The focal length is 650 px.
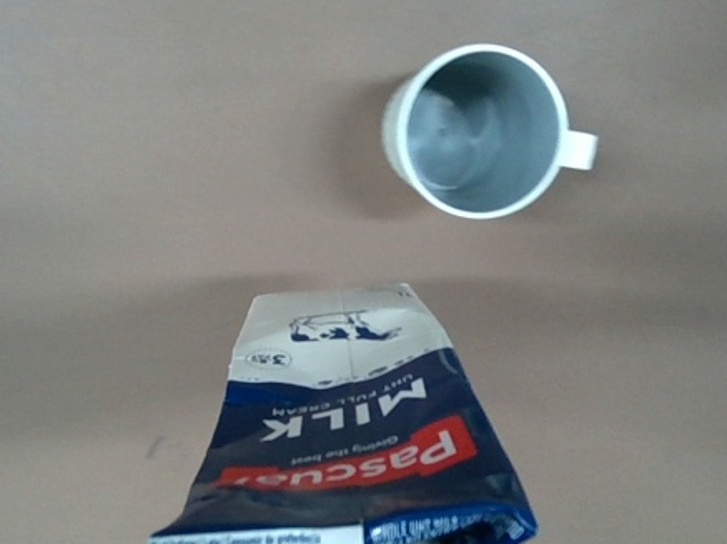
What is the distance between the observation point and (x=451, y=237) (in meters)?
0.414

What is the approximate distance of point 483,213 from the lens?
325 mm

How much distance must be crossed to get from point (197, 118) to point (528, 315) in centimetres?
24.3

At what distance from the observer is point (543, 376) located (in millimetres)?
440

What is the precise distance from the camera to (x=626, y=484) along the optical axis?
1.524 ft

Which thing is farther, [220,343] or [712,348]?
[712,348]

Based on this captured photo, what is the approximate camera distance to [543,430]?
1.472ft

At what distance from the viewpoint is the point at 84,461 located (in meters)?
0.425

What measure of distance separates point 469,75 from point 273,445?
295mm

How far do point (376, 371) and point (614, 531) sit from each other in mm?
400

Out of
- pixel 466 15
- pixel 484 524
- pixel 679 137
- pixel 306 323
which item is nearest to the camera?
pixel 484 524

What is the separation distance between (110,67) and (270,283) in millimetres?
153

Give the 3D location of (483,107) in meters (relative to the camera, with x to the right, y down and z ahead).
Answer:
(0.073, -0.099, 0.396)

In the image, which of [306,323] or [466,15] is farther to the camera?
[466,15]

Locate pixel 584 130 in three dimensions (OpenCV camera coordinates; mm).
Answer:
(139, -89, 408)

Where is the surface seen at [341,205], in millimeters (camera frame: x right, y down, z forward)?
(-13, -41, 404)

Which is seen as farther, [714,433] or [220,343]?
[714,433]

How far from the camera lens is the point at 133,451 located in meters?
0.427

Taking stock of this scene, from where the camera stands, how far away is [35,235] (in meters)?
0.392

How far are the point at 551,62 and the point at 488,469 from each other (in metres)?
0.337

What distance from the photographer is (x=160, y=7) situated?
373 millimetres

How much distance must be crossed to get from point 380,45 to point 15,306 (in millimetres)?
272

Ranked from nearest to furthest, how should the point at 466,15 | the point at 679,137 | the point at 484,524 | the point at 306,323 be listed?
the point at 484,524
the point at 306,323
the point at 466,15
the point at 679,137
